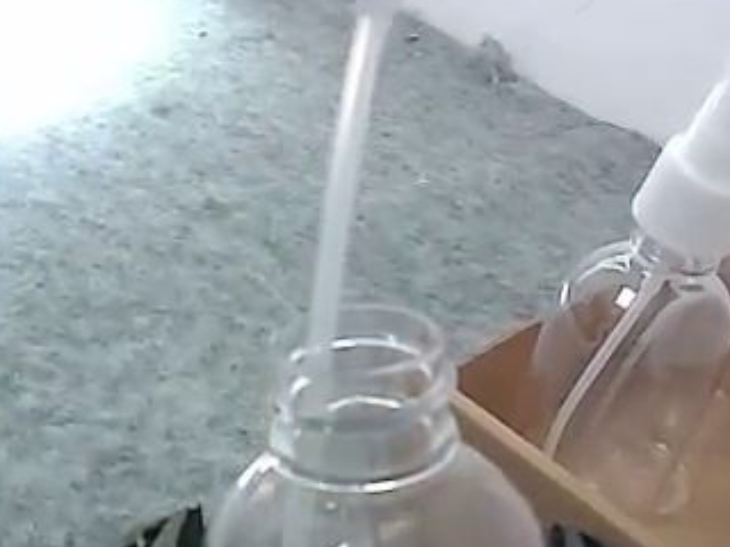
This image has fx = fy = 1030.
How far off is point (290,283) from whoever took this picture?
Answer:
39.4 cm
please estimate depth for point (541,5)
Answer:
62.2 cm
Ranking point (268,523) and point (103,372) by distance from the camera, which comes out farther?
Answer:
point (103,372)
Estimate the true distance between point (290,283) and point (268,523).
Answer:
27.1 cm
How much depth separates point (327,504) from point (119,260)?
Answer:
25.9 cm
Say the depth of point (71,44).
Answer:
54.0 cm
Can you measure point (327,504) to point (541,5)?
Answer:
54.4 cm
